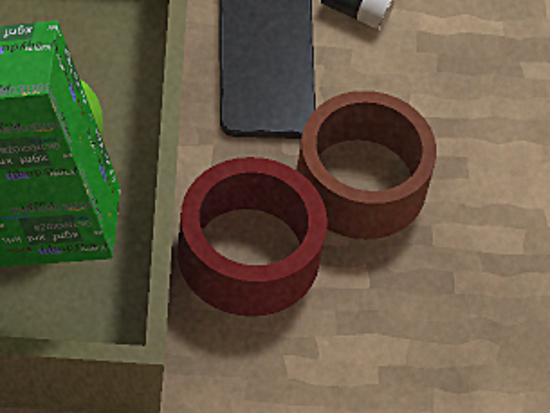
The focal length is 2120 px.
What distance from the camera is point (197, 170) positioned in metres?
1.539

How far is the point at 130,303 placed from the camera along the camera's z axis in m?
1.471

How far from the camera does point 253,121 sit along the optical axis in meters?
1.556

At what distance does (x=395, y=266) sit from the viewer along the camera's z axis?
4.953 ft

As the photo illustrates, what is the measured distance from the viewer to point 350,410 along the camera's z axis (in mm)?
1444

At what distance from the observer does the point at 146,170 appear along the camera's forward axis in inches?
60.29

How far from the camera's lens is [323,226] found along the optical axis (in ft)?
4.807

